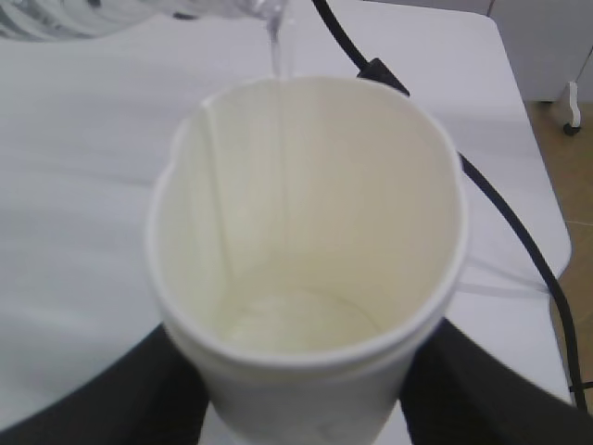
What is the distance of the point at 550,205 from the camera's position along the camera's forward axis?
0.995ft

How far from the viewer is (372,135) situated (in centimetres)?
11.5

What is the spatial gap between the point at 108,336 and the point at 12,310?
2.08 inches

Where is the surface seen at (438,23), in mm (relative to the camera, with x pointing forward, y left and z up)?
(515, -159, 206)

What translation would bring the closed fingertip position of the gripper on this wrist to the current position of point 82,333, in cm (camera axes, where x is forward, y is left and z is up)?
(10.0, 10.5, -2.9)

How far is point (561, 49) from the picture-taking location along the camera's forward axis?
1.439 m

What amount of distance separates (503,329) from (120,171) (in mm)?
251

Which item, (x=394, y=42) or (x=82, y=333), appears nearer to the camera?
(x=82, y=333)

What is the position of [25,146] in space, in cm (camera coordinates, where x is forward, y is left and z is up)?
(32.5, 19.1, 4.3)

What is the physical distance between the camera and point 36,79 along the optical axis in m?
0.394

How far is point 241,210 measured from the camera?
0.417ft

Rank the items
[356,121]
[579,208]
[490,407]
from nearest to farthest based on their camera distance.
[490,407], [356,121], [579,208]

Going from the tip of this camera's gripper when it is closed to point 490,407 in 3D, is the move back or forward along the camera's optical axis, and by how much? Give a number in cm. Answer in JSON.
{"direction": "back", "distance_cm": 5.1}

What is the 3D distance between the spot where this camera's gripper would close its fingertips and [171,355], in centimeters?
4.3

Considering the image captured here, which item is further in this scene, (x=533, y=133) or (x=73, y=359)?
(x=533, y=133)

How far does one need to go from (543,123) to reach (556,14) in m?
0.361

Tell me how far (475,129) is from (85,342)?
1.023ft

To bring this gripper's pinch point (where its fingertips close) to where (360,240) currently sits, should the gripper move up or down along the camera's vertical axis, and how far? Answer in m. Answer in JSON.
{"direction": "up", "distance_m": 0.022}

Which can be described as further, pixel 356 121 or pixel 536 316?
pixel 536 316

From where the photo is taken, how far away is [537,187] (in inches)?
12.47

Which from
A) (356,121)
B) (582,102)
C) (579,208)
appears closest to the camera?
(356,121)

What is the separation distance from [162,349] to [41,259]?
20.0 centimetres

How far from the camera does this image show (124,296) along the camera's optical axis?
0.776ft

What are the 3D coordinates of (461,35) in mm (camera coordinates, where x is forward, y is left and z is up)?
(495, -178, 185)

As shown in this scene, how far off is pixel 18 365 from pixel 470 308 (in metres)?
0.220

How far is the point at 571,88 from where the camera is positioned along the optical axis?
4.906 feet

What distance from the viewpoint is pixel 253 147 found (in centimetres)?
11.8
